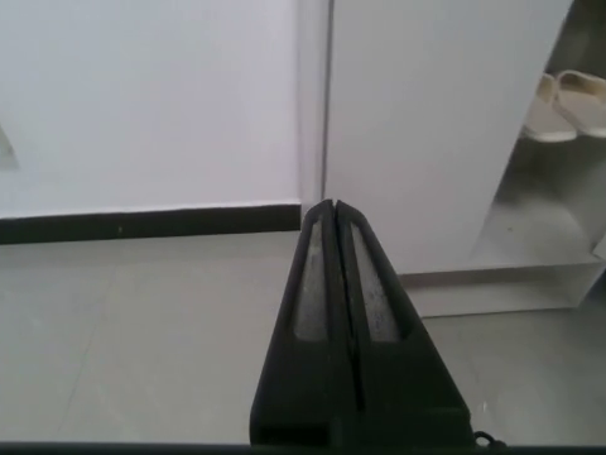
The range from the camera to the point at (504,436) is 646 mm.
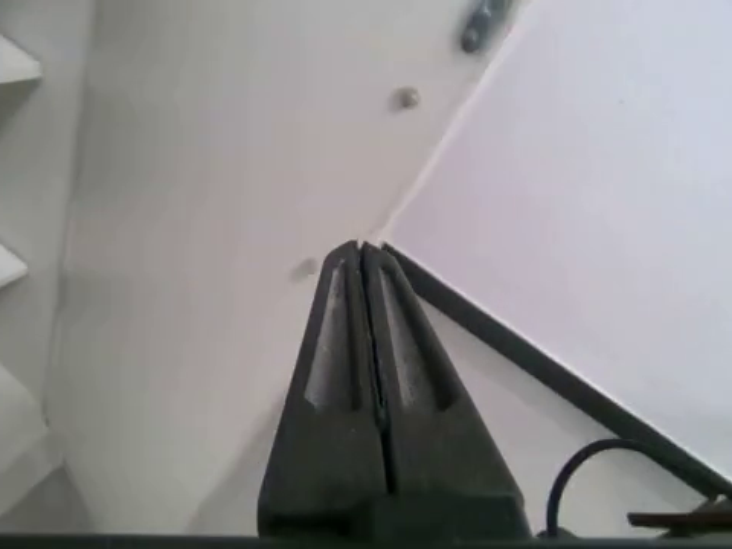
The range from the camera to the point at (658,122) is 545 mm.
